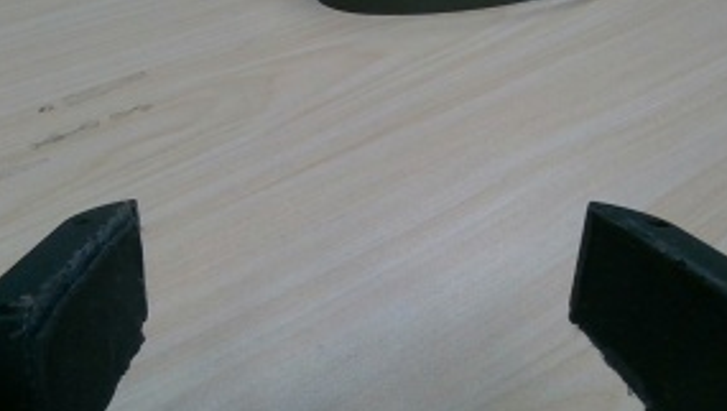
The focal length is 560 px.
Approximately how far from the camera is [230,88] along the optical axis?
253 mm

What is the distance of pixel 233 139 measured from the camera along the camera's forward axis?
22.9cm

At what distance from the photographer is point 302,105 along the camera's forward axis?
245mm

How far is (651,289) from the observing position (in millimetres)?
85

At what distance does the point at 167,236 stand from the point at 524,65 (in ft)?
0.601

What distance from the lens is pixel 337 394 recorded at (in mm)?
158

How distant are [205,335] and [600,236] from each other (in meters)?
0.119

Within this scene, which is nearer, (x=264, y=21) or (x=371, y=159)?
(x=371, y=159)

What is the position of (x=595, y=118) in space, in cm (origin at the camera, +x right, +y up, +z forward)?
(9.8, 3.7, 24.5)

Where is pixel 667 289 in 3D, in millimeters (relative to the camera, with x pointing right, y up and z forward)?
(42, -12, 82)

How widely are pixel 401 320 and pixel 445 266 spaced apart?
26 mm

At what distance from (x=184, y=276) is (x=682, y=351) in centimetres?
14.5

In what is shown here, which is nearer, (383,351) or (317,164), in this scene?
(383,351)

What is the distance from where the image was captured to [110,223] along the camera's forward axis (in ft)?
0.284

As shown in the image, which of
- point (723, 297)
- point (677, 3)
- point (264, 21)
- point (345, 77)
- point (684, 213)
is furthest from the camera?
point (677, 3)

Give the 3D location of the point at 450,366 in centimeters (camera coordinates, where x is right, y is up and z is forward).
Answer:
(2.5, -4.7, 16.5)

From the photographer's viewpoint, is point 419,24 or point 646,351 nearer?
point 646,351

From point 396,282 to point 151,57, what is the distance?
176 millimetres

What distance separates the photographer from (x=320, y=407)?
155mm

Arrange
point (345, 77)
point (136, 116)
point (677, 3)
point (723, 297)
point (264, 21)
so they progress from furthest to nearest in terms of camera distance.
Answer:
point (677, 3) > point (264, 21) > point (345, 77) > point (136, 116) > point (723, 297)

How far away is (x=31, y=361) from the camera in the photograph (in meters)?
0.064

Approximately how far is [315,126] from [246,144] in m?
0.031

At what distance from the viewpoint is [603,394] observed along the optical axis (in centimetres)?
16.1
